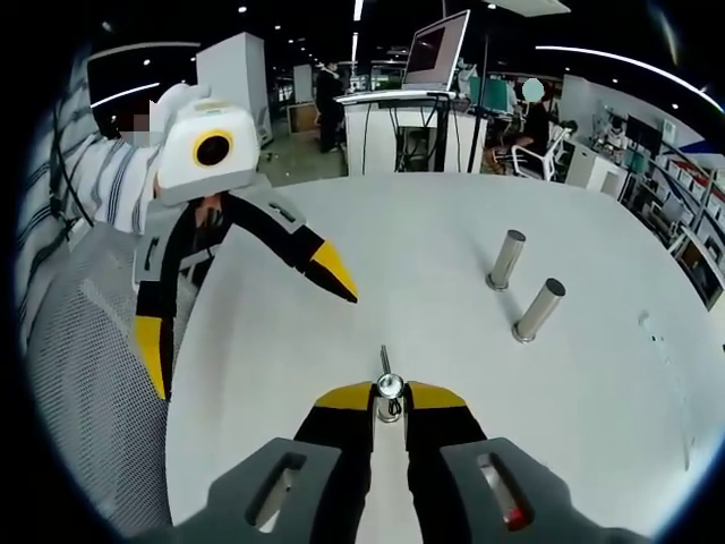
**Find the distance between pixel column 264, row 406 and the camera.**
15.0cm, roughly.

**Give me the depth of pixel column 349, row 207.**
Its depth is about 35.4cm.

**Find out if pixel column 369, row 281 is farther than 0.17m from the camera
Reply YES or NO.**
YES.

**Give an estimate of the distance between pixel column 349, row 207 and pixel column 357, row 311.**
They're about 19.5cm apart.

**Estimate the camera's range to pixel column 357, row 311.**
21.7cm or so.

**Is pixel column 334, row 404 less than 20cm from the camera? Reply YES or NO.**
YES.

